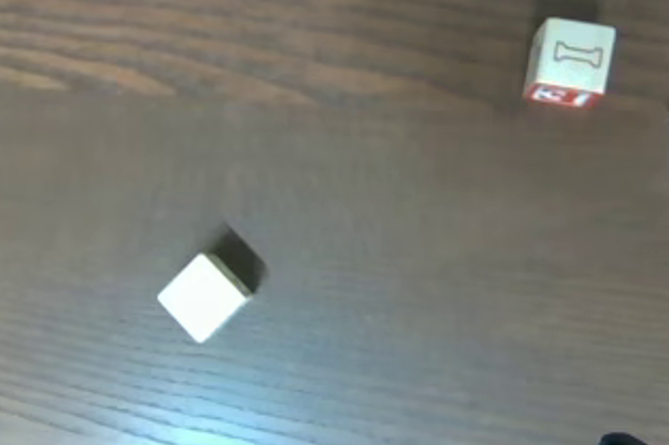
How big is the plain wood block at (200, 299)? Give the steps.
Actual size ≈ 3.3 cm
Edges: (179, 321), (229, 271)
Size in the image = sqrt((229 - 179)^2 + (321 - 271)^2) = 71 px
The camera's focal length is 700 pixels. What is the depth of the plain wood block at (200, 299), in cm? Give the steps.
Distance = focal length * actual size / size in the image = 700 * 3.3 / 71 = 32.5 cm
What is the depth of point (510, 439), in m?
0.33
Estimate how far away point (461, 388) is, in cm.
33.0
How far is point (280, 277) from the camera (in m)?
0.35
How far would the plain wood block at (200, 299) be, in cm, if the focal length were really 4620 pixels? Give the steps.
Distance = focal length * actual size / size in the image = 4620 * 3.3 / 71 = 214.7 cm
